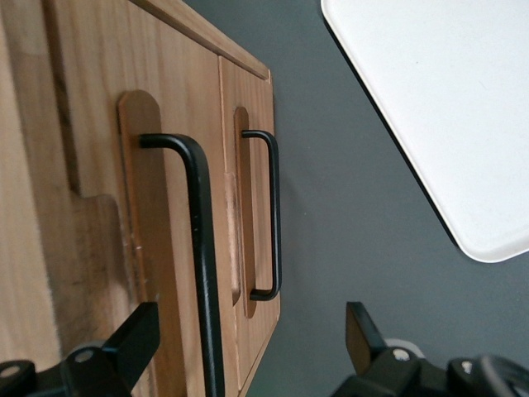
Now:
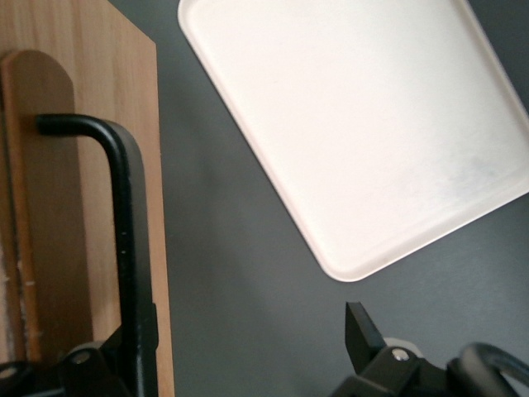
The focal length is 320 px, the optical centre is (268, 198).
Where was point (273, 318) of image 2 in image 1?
[403, 294]
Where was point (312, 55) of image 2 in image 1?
[460, 30]
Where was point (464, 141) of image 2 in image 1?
out of view
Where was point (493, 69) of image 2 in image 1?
out of view
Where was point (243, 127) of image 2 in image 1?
[382, 109]
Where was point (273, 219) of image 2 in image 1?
[408, 199]
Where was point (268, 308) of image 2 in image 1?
[398, 284]
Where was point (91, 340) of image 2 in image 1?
moved
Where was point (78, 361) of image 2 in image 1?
on the gripper
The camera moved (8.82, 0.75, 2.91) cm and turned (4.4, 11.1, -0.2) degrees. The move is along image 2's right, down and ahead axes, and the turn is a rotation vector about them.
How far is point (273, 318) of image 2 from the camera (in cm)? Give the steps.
Same point in image 1: (403, 294)
Lens distortion: small
With the camera's turn undone = (403, 294) rotated by (-4.4, -11.1, 0.2) degrees = (337, 315)
Parallax in x = 337 − 273 = 64 px
Pixels from centre = 337 − 268 = 69 px
Depth = (focal length × move right − pixels from centre × move ahead) ÷ parallax = (320 × 8.82 − 69 × 2.91) ÷ 64 = (2822.4 − 200.79) ÷ 64 = 2621.61 ÷ 64 = 41.0 cm
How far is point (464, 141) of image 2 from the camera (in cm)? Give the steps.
Same point in image 1: out of view, so can't triangulate
Estimated depth ≈ 35.4 cm
